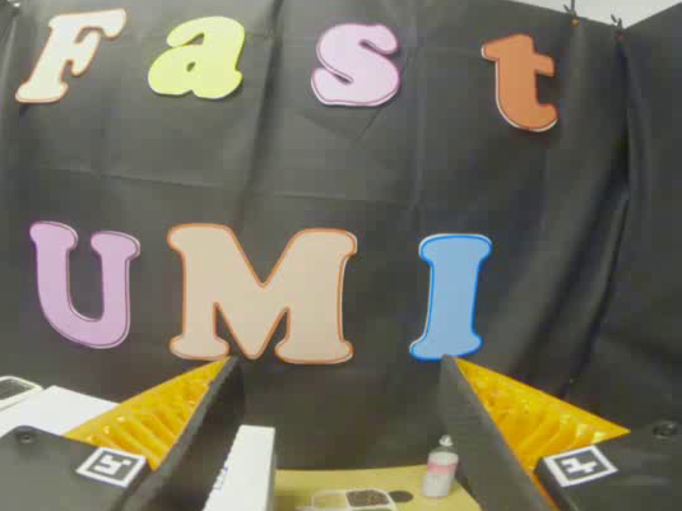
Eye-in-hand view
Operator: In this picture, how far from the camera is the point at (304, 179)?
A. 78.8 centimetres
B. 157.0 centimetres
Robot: A
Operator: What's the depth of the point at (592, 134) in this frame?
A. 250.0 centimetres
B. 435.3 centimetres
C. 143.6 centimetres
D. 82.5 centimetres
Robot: D
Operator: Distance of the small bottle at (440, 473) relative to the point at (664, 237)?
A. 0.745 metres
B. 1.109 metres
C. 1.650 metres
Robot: A
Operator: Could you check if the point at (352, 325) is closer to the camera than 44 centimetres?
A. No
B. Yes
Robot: A
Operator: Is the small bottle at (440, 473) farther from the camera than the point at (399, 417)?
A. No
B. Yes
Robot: A
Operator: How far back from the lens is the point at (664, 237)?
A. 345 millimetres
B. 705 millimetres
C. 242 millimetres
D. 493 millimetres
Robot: B
